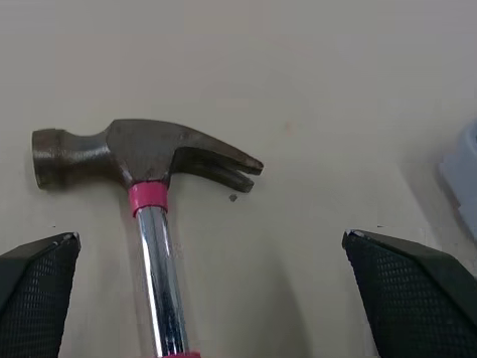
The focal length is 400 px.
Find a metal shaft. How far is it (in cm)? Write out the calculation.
Pixel: (169, 339)
Opposite edges: (152, 207), (172, 354)
Apparent span = √((172 − 152)² + (354 − 207)²) = 148 px
Actual span ≈ 4.7 cm
Distance = focal length × actual span ÷ apparent span = 400 × 4.7 ÷ 148 = 12.7 cm
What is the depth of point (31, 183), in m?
0.150
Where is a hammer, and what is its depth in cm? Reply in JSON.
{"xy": [138, 153], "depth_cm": 13.9}
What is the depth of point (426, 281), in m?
0.069
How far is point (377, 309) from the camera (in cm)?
8.7
